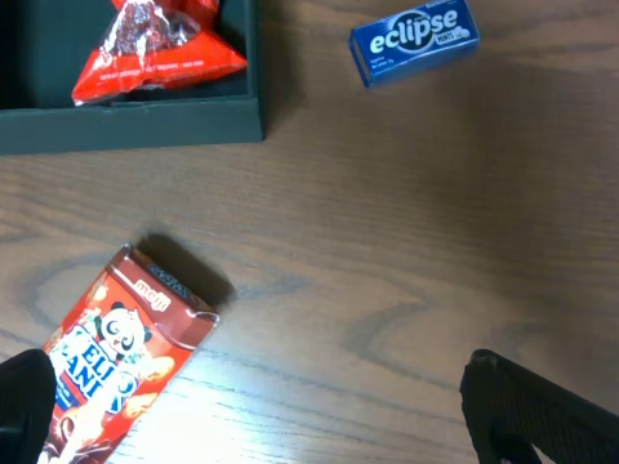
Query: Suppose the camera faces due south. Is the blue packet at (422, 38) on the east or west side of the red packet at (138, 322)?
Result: west
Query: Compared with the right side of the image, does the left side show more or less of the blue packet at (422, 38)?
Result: less
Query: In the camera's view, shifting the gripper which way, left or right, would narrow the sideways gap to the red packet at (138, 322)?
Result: left
